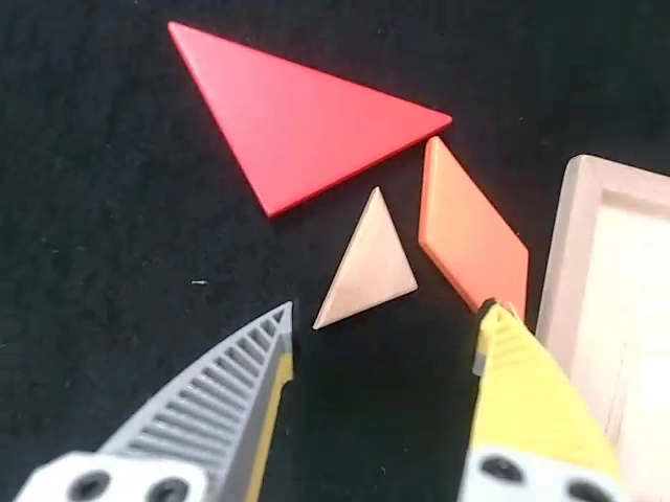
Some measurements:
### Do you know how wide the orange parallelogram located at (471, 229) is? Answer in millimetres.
Looks like 28 millimetres.

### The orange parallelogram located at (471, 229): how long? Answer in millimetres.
About 54 millimetres.

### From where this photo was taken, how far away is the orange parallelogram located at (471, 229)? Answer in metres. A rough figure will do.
0.16 metres.

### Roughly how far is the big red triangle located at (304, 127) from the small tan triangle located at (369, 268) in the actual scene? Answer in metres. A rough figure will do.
0.05 metres or so.

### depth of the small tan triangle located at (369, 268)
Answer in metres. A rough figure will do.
0.15 metres.

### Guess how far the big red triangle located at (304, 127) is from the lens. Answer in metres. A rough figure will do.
Around 0.16 metres.

